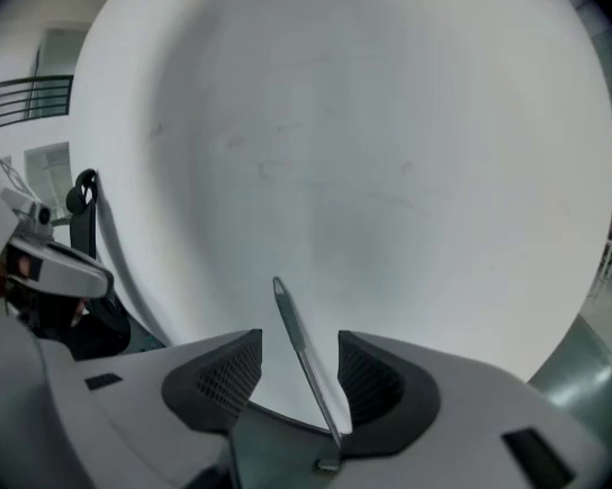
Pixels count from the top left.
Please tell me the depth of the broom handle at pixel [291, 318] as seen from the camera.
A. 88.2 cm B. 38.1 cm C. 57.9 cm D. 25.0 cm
D. 25.0 cm

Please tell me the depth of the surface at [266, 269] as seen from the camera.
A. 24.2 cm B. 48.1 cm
A. 24.2 cm

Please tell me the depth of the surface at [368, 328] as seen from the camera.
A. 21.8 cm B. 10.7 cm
A. 21.8 cm

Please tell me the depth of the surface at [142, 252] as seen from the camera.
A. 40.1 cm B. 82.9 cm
A. 40.1 cm

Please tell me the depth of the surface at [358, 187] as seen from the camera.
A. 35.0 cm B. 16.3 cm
B. 16.3 cm

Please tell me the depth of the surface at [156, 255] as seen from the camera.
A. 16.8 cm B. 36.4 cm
B. 36.4 cm

